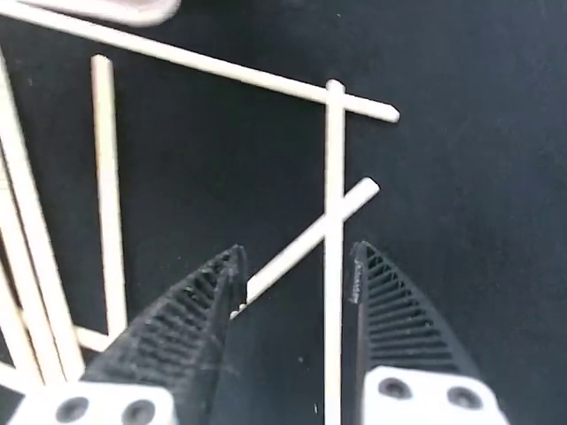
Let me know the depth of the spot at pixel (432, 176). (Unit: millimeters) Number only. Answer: 179
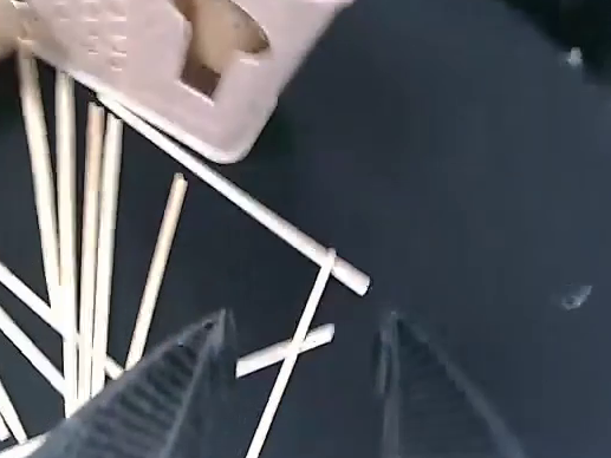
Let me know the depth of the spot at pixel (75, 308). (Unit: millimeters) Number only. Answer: 270
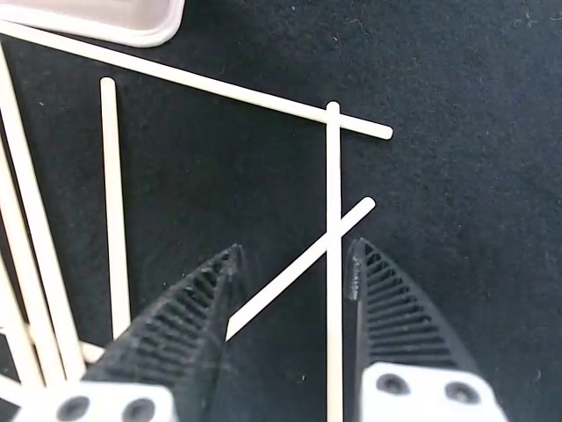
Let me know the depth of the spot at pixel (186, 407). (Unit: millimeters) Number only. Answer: 80
